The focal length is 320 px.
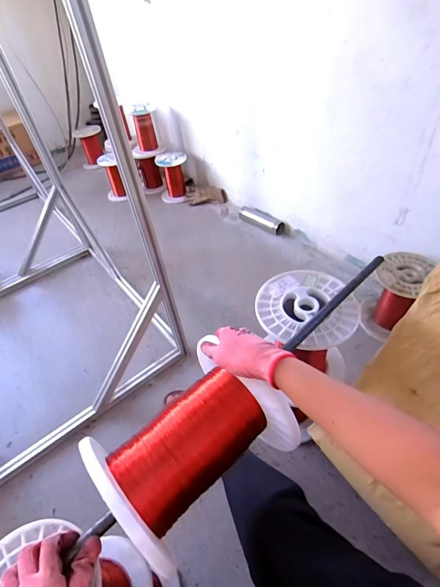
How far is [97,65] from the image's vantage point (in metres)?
0.538

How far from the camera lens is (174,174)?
1.730 m

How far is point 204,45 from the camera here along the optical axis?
4.474 feet

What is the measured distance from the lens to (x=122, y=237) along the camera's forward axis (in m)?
1.619

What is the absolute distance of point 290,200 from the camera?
54.44 inches

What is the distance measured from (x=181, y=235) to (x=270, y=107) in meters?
0.654

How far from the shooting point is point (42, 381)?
3.568 feet

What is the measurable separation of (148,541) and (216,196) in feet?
5.219

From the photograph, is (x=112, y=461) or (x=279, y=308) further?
(x=279, y=308)

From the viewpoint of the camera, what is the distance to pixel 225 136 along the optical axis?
1523 millimetres

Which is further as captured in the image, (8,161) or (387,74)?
(8,161)

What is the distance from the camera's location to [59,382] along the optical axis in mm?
1075

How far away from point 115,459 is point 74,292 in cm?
109.3

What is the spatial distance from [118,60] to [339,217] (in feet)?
4.885

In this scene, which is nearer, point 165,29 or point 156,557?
point 156,557

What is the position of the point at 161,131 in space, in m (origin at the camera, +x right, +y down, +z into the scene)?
(-0.333, -0.925, 1.850)

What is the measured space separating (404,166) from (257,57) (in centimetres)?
66.8

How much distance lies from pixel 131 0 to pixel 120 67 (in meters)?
0.326

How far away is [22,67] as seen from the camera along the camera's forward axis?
194.9 centimetres

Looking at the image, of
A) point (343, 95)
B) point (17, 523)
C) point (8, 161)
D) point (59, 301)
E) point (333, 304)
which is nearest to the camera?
point (333, 304)

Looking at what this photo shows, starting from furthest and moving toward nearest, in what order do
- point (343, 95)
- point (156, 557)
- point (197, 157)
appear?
point (197, 157), point (343, 95), point (156, 557)

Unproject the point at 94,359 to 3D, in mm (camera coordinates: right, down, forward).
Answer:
(-438, 231, 1128)

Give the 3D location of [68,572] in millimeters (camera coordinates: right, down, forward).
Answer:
(-171, 315, 367)
